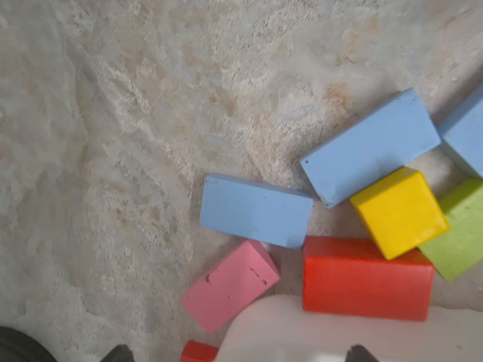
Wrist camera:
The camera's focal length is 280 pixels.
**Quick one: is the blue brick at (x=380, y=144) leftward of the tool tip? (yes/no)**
No

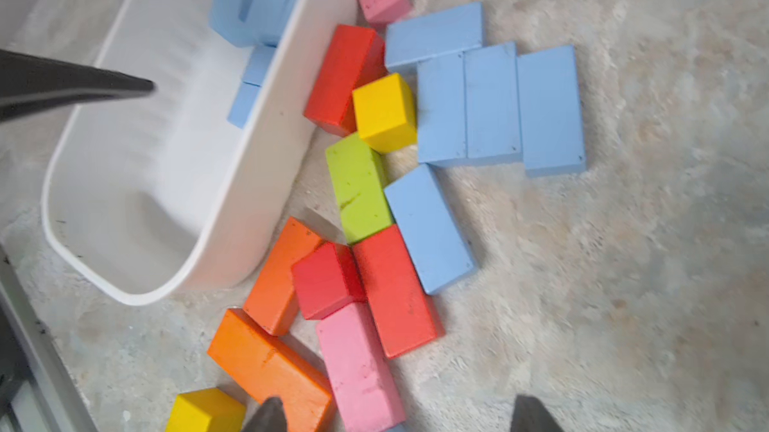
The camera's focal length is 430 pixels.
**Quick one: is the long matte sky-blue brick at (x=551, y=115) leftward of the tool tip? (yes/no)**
No

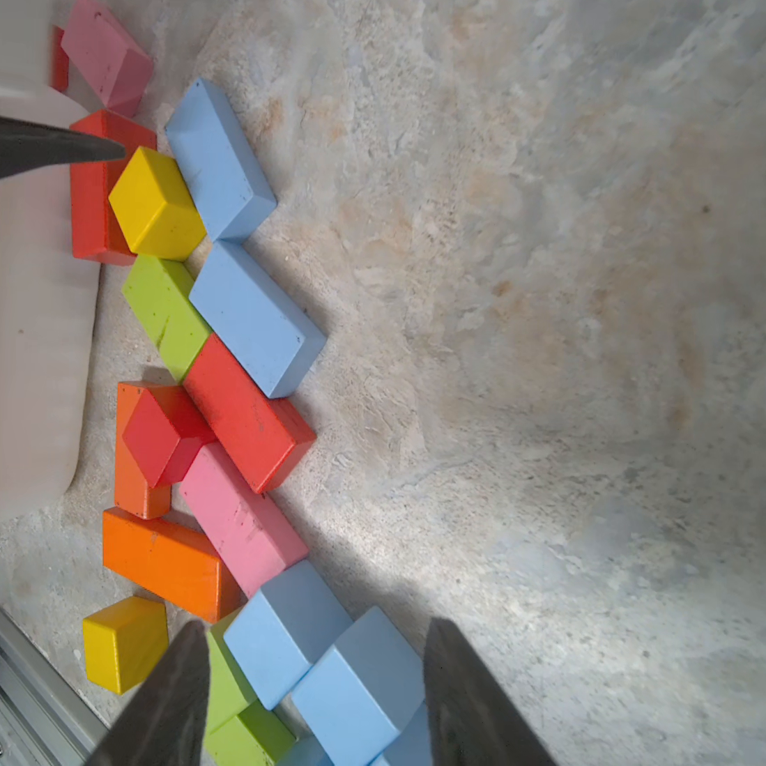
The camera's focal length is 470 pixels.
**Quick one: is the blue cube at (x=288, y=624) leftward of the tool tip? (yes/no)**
Yes

